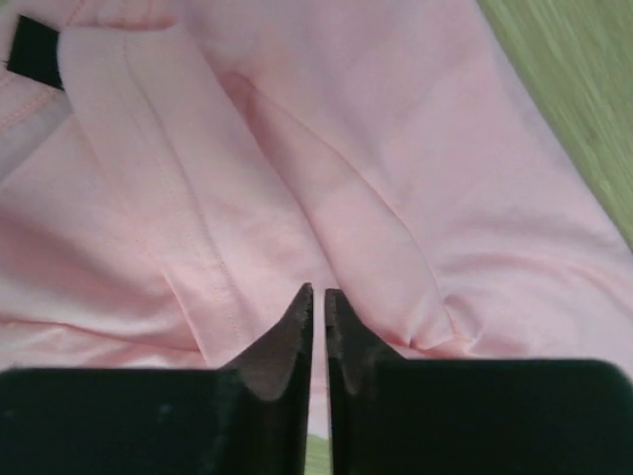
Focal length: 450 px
Point [84, 276] is at a depth of 17 cm.
When point [520, 244] and point [147, 73] are compared by camera distance, the farther is point [520, 244].
The actual distance between point [147, 73] and point [301, 133] is close to 6 cm.
Seen from the camera, point [301, 133] lies at a depth of 17 cm.
Point [148, 263] lies at roughly 18 cm from the camera.
Point [438, 107] is at a depth of 17 cm.
Between point [438, 107] and point [148, 263], the distance is 13 cm.
From the lens, point [397, 172] is about 18 cm away.
